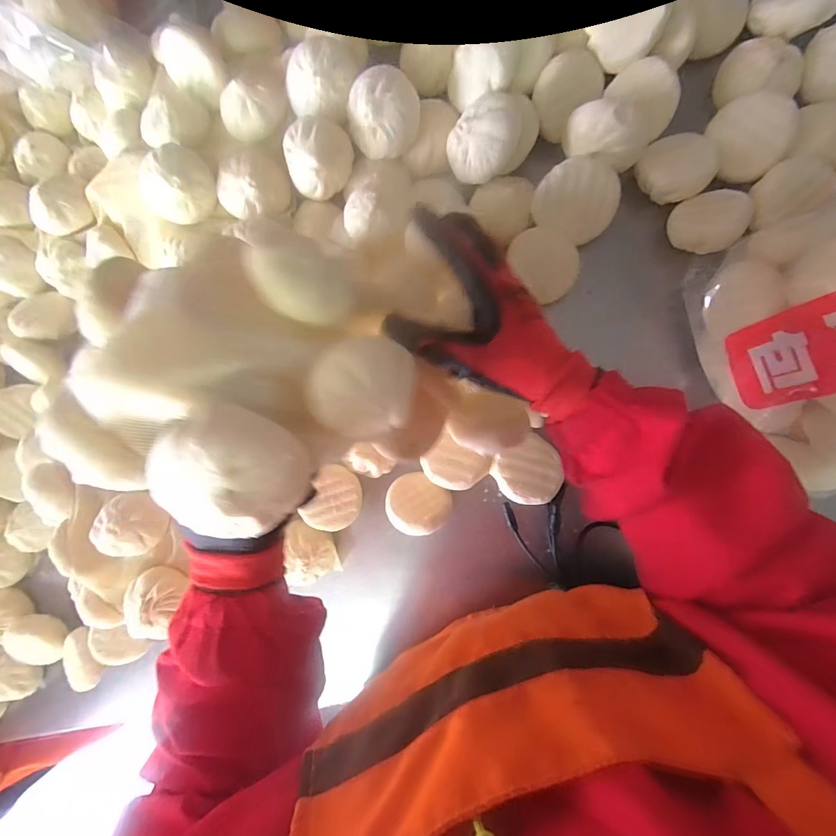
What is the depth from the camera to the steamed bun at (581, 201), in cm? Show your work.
Opposite edges: (599, 158), (559, 232)
Actual span across the line of sight ~ 9.0 cm
Span in pixels = sqrt((599 - 559)**2 + (232 - 158)**2) = 84 px
Focal length ~ 410 px
Distance = focal length * actual span / span in pixels = 410 * 9.0 / 84 = 43.9 cm
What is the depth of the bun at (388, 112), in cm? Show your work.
Opposite edges: (382, 64), (382, 159)
Actual span across the line of sight ~ 10.5 cm
Span in pixels = 159 - 64 = 95 px
Distance = focal length * actual span / span in pixels = 410 * 10.5 / 95 = 45.3 cm
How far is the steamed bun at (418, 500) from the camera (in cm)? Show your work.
Opposite edges: (384, 504), (452, 504)
Actual span across the line of sight ~ 8.0 cm
Span in pixels = 452 - 384 = 68 px
Distance = focal length * actual span / span in pixels = 410 * 8.0 / 68 = 48.2 cm
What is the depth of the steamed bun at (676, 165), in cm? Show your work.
Opposite edges: (633, 168), (718, 168)
Actual span across the line of sight ~ 9.0 cm
Span in pixels = 718 - 633 = 85 px
Distance = focal length * actual span / span in pixels = 410 * 9.0 / 85 = 43.4 cm
